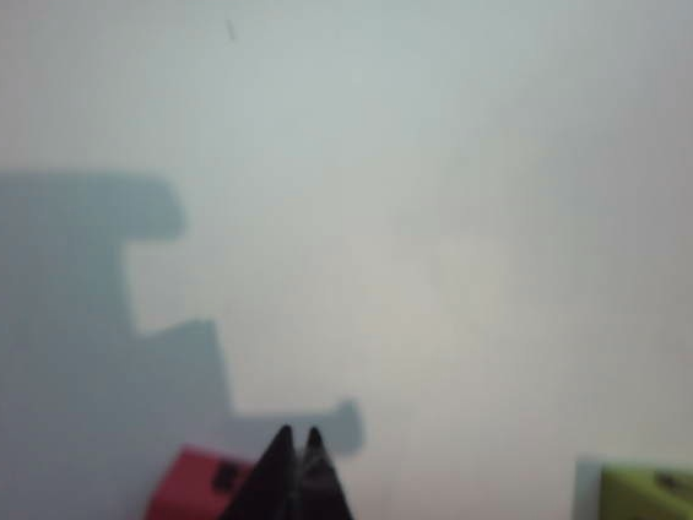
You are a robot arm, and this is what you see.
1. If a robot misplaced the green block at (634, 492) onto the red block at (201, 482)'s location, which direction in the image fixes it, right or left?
right
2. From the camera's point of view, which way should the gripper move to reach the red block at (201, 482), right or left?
left
